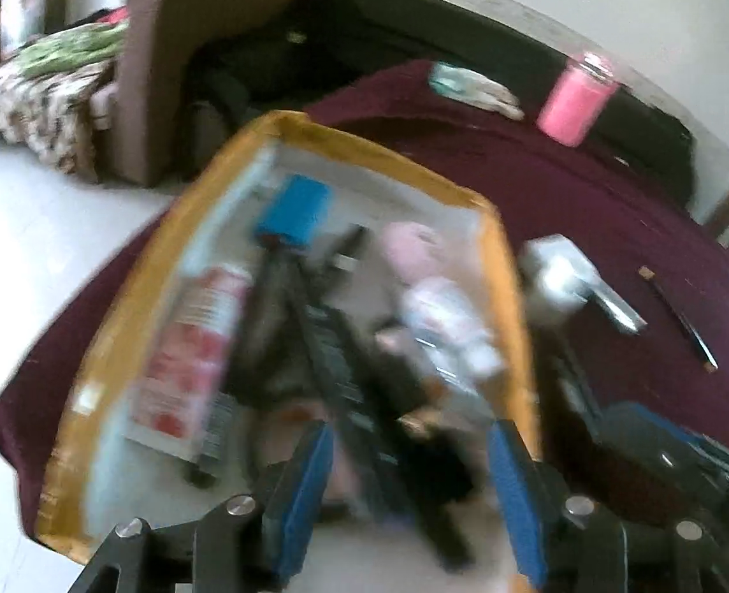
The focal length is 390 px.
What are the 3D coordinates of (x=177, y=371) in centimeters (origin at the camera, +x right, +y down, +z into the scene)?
(-8.0, 3.0, 15.1)

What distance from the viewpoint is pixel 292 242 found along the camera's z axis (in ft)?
0.73

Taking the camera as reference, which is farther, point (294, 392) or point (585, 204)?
point (585, 204)

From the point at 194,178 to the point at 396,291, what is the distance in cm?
135.7

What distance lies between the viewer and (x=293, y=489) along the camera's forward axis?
0.08 metres

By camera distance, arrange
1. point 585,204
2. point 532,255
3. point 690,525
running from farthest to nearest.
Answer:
point 585,204 → point 532,255 → point 690,525

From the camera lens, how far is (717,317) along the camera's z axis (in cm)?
39.9

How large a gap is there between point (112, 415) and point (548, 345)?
0.26m

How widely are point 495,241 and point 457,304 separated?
83 mm

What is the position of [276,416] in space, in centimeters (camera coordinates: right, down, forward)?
(-3.7, 4.8, 15.2)

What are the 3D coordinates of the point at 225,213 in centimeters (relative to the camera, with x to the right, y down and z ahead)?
(-8.5, -5.2, 22.5)

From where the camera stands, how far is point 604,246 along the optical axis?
39.0 cm

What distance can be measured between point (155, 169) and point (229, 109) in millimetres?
357

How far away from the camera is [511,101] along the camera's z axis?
0.60m

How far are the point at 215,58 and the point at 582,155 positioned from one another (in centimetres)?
110.7

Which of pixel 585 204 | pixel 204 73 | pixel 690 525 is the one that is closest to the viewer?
pixel 690 525

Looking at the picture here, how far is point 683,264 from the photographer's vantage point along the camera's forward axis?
1.513 ft

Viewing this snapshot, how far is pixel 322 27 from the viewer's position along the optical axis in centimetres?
129.3

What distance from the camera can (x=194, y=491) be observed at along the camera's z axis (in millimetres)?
130

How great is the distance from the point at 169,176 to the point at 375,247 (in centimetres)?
137.8

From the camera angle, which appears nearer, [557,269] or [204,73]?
[557,269]

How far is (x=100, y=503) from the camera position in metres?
0.11
